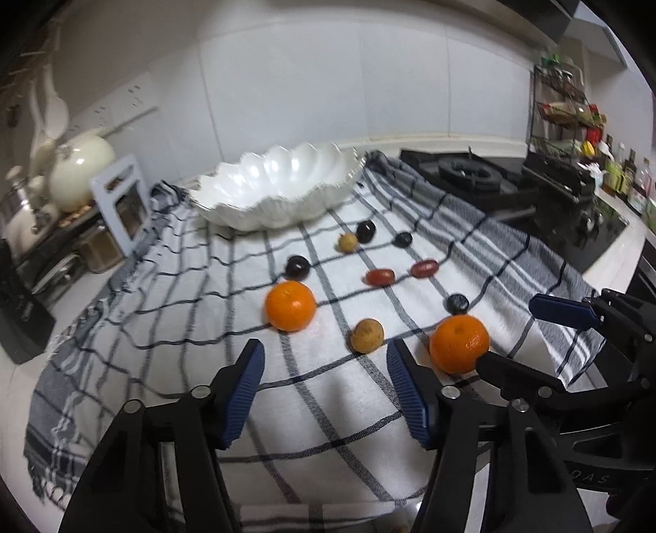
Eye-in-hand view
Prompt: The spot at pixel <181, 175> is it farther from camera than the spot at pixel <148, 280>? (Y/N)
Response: Y.

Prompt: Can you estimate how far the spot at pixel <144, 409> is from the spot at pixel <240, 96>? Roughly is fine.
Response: About 54 cm.

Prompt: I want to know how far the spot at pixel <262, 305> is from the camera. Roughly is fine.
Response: About 25 cm.

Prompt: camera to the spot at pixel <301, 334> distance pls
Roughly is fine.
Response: About 22 cm.

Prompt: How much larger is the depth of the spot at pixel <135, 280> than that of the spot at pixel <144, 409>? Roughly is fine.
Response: About 24 cm.

